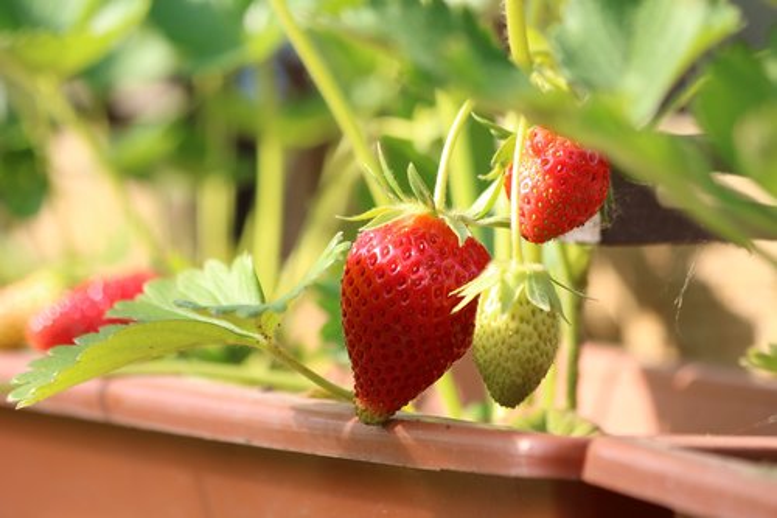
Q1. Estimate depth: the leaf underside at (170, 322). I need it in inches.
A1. 15.6

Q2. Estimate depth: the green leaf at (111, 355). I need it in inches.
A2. 15.8

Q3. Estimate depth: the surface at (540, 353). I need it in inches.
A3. 15.2

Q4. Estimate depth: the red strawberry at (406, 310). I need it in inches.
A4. 15.4

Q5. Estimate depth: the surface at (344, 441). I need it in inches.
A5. 15.8

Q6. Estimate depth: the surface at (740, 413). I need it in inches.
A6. 20.4

